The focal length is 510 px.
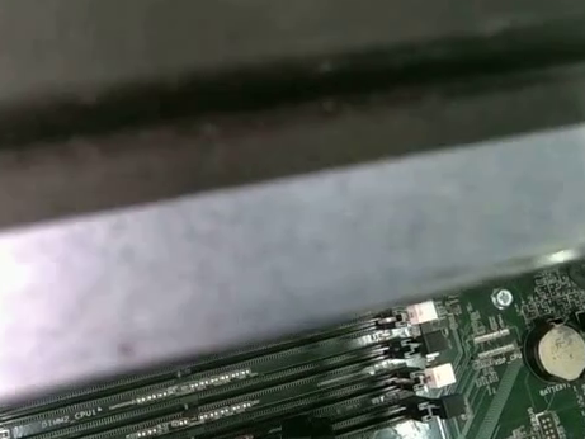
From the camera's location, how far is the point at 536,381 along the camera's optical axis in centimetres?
18.2

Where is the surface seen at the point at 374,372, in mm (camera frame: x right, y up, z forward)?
(28, -52, 168)

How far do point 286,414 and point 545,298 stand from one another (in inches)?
4.22

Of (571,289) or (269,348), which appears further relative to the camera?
(571,289)

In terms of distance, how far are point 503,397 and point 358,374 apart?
55mm

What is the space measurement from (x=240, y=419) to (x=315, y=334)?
0.04 metres

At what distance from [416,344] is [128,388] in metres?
0.09

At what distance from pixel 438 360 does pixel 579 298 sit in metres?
0.07

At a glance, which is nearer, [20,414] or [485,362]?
[20,414]

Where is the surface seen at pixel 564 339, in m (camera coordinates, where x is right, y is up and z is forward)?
(0.098, -0.043, 0.182)

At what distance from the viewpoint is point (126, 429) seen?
0.492 ft

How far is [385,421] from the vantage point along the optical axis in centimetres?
16.6

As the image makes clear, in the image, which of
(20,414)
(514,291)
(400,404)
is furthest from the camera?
(514,291)

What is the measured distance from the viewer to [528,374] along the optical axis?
0.597 ft

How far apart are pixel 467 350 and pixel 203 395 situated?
0.09 meters

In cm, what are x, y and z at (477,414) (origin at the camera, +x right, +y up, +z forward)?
(6.5, -6.8, 17.4)

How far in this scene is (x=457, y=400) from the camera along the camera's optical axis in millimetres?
156

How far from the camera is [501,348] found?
183mm

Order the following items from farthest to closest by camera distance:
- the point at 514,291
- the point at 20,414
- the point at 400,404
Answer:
1. the point at 514,291
2. the point at 400,404
3. the point at 20,414

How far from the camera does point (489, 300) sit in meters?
0.19

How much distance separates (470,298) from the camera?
185 millimetres

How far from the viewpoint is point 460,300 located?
7.24 inches
